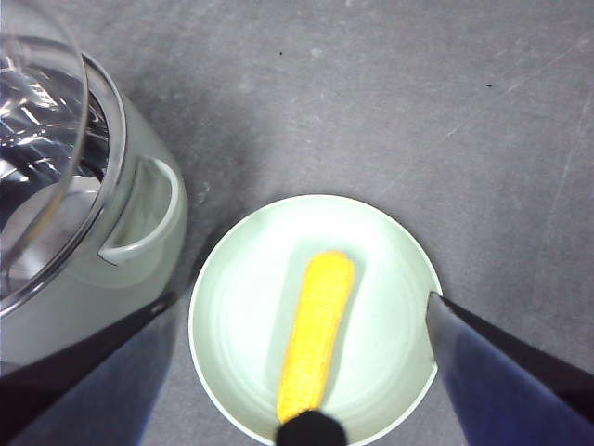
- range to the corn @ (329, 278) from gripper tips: 19.0cm.
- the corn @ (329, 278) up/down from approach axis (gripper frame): 8.5cm down.
